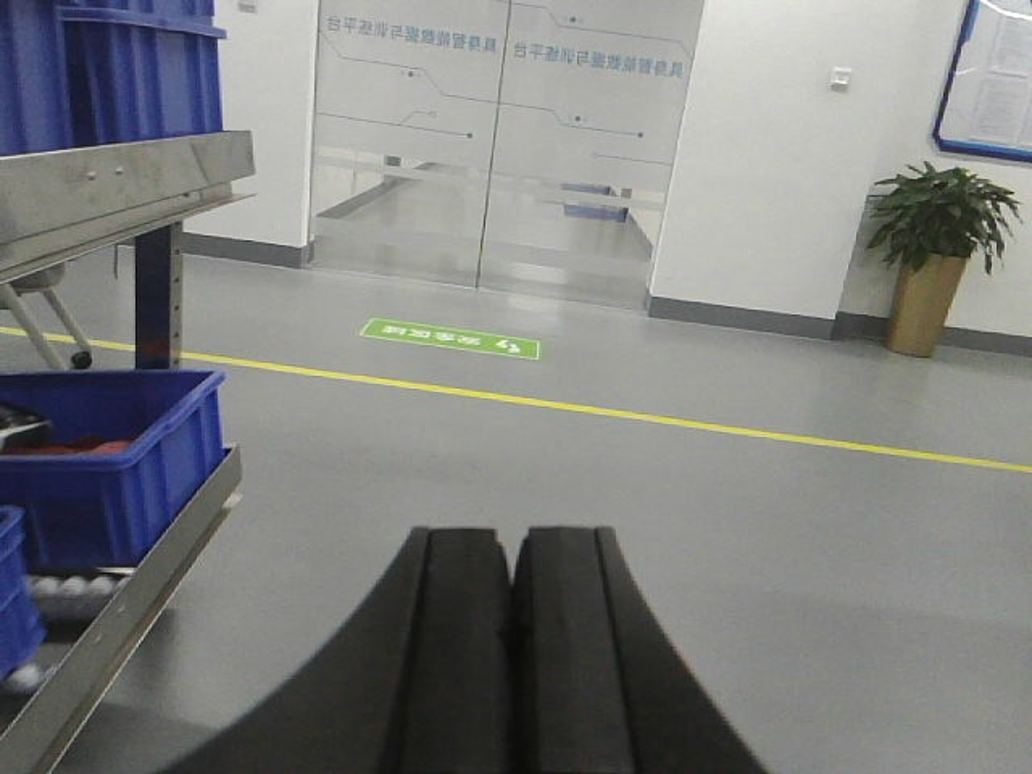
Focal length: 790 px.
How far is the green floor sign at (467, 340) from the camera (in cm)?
342.8
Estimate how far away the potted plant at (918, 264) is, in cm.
388.6
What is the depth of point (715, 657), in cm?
160.7
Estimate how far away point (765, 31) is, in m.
3.85
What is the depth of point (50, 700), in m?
0.84
